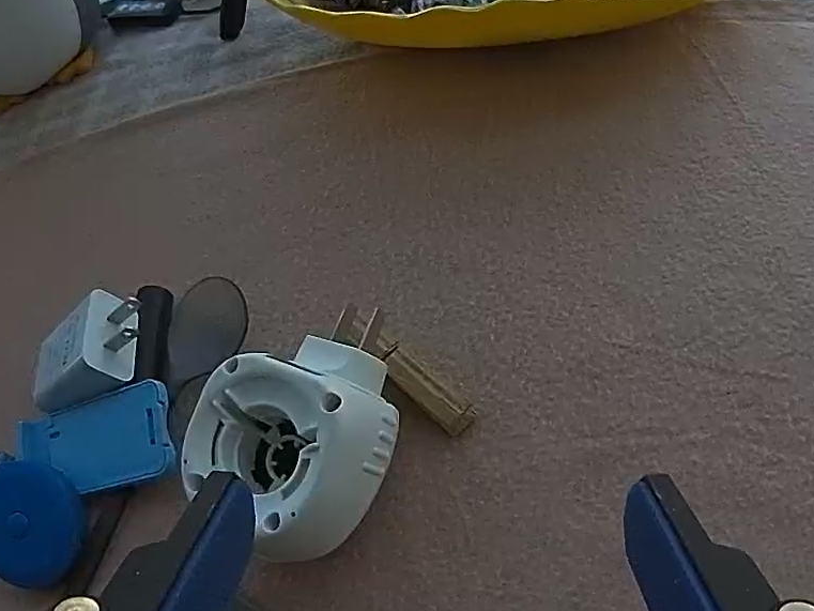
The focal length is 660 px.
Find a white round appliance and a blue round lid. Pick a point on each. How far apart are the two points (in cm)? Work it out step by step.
White round appliance: pixel (291, 456), depth ≈ 18.6 cm
Blue round lid: pixel (27, 521), depth ≈ 20.2 cm
Difference in the image plane ≈ 11.5 cm
Depth difference = 20.2 - 18.6 = 1.6 cm
Straight-line distance = √(difference in the image plane² + depth difference²) = √(11.5² + 1.6²) = 11.6 cm
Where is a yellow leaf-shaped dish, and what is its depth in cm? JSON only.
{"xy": [648, 4], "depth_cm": 27.2}
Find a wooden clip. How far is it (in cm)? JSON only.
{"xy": [427, 394], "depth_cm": 21.3}
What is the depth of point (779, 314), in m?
0.217
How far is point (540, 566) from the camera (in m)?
0.188
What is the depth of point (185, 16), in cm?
42.4
